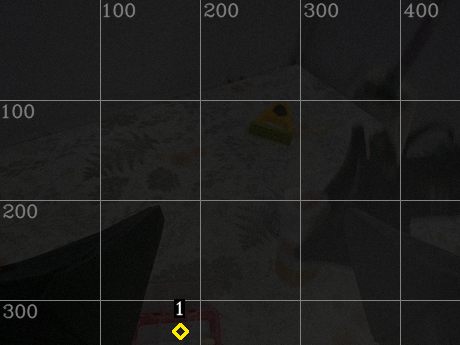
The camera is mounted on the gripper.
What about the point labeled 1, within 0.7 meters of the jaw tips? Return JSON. {"estimate": true}
